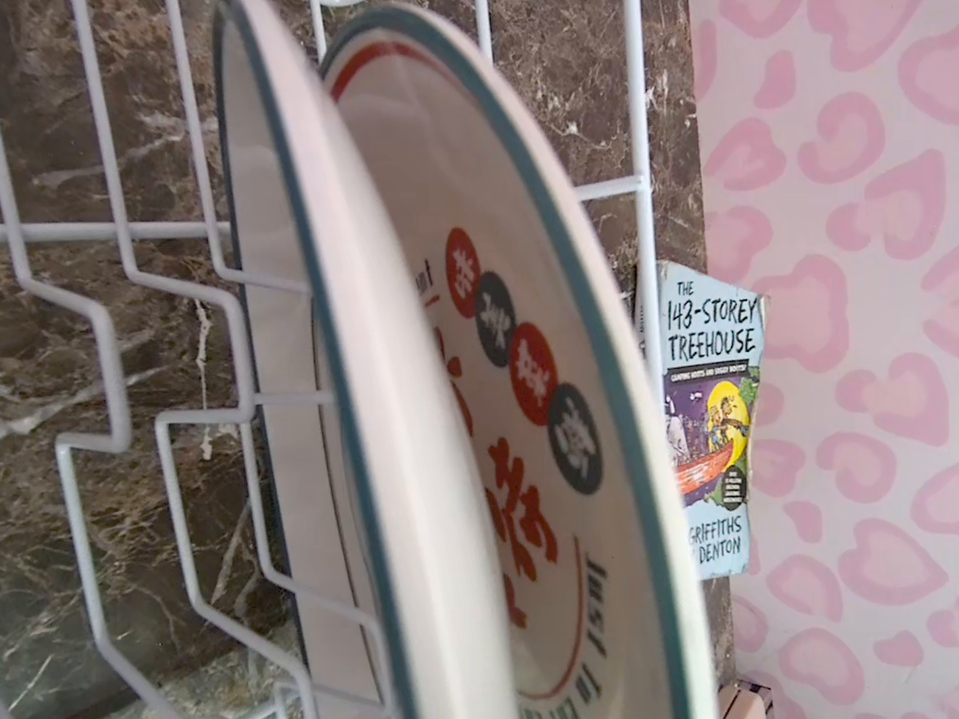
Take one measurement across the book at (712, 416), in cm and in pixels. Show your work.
Real size ≈ 19.7 cm
Edge pixels: (712, 278), (712, 577)
Apparent size = 577 - 278 = 299 px
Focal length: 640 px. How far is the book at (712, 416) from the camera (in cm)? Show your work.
Distance from the camera = focal length * real size / apparent size = 640 * 19.7 / 299 = 42.2 cm
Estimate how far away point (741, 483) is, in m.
0.479
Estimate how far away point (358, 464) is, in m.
0.065
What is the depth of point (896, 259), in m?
0.482
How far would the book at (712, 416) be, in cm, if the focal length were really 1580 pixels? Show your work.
Distance from the camera = focal length * real size / apparent size = 1580 * 19.7 / 299 = 104.1 cm
